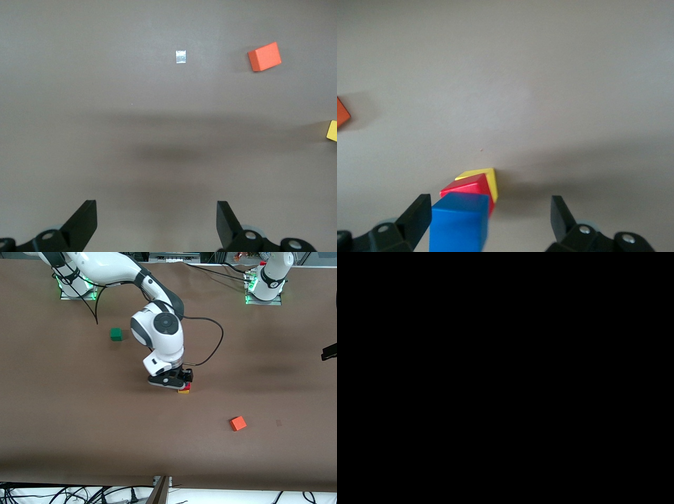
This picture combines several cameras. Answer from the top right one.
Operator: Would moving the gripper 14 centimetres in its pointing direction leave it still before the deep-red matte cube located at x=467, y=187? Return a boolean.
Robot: false
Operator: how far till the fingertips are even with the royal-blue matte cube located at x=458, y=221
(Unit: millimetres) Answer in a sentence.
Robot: The royal-blue matte cube located at x=458, y=221 lies ahead of the gripper tips, along the gripper axis, by 12 millimetres.
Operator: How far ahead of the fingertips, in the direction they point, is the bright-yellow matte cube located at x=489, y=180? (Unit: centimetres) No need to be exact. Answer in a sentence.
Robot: Counting only the direction the gripper points, the bright-yellow matte cube located at x=489, y=180 is ahead of the jaw tips by 13 centimetres.
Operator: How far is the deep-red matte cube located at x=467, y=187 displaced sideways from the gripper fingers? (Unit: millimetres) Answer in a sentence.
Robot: Measured sideways from the fingers, the position of the deep-red matte cube located at x=467, y=187 is 33 millimetres left.
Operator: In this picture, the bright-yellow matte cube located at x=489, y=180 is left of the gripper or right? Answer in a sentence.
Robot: To reach the bright-yellow matte cube located at x=489, y=180, the hand has to go left.
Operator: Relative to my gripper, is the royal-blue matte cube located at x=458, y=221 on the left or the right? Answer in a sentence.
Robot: Aligning the TCP with the royal-blue matte cube located at x=458, y=221 requires a shift to the left.
